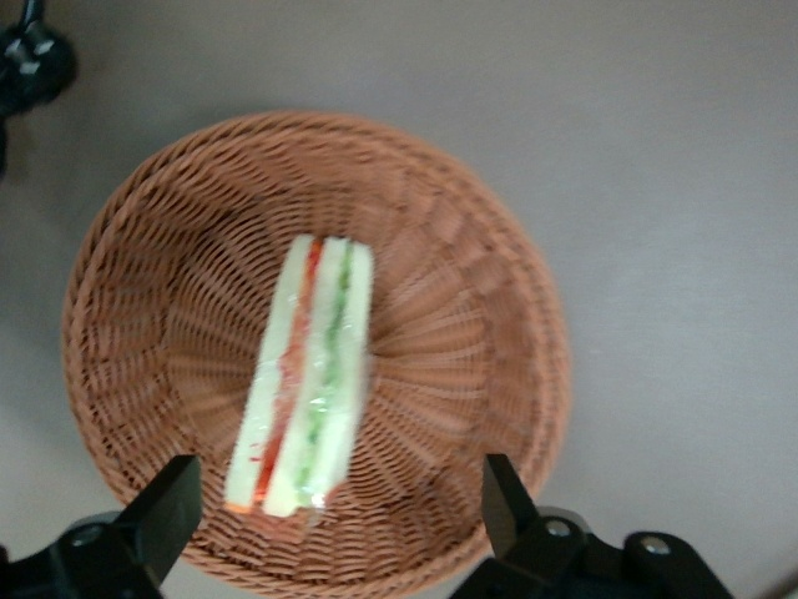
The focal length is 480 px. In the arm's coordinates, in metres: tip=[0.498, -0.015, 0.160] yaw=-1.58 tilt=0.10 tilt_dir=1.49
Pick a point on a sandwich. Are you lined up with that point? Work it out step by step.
Sandwich: pixel (306, 374)
Where the gripper would land: (405, 352)
Gap right in the image ≈ -0.042 m
Gap up in the image ≈ 0.007 m, ignoring height (the point only appears below the landing spot because of the viewpoint)
Image right, in the arm's axes = (cos(yaw), sin(yaw)) = (cos(-1.58), sin(-1.58)) = (-0.009, -1.000)
Image up, in the arm's axes = (-sin(yaw), cos(yaw)) = (1.000, -0.009)
Move = gap right * image right + gap up * image up = -0.042 * (-0.009, -1.000) + 0.007 * (1.000, -0.009) = (0.007, 0.042) m
Target = tip + move = (0.498, -0.015) + (0.007, 0.042) = (0.505, 0.027) m
Distance to move = sqrt(0.007^2 + 0.042^2) = 0.043 m
Lined up (within 0.02 m)? 0.043 >= 0.02, so no
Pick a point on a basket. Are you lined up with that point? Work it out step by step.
Basket: pixel (163, 250)
Where the gripper would land: (405, 352)
Gap right in the image ≈ -0.146 m
Gap up in the image ≈ 0.066 m
Image right, in the arm's axes = (cos(yaw), sin(yaw)) = (cos(-1.58), sin(-1.58)) = (-0.009, -1.000)
Image up, in the arm's axes = (-sin(yaw), cos(yaw)) = (1.000, -0.009)
Move = gap right * image right + gap up * image up = -0.146 * (-0.009, -1.000) + 0.066 * (1.000, -0.009) = (0.067, 0.145) m
Target = tip + move = (0.498, -0.015) + (0.067, 0.145) = (0.565, 0.130) m
Distance to move = sqrt(0.067^2 + 0.145^2) = 0.160 m
Lined up (within 0.02 m)? 0.160 >= 0.02, so no
